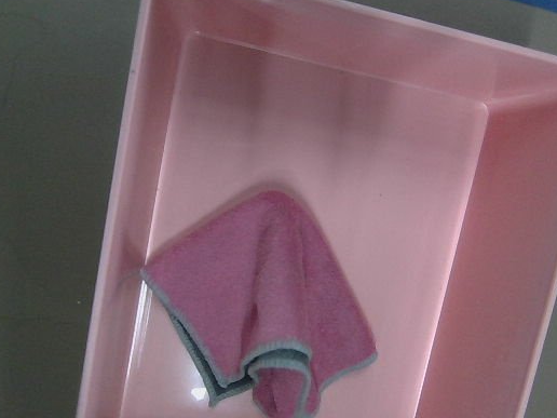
From the viewpoint of this photo, the spot at [168, 286] is 33.8 centimeters away.
Along the camera's viewing axis, the spot at [336, 348] is 35.9 centimeters out.
The spot at [325, 176] lies at roughly 35.2 centimeters from the camera.
The spot at [159, 311] is at a depth of 35.0 centimeters.
